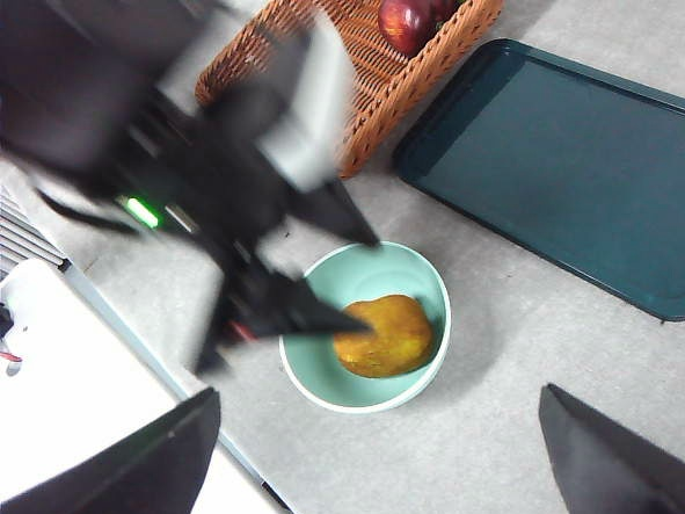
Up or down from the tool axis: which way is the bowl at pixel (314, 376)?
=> down
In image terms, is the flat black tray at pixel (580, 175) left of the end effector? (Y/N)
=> N
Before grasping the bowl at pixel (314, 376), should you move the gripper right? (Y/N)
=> N
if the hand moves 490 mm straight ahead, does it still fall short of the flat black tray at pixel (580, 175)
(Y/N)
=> N
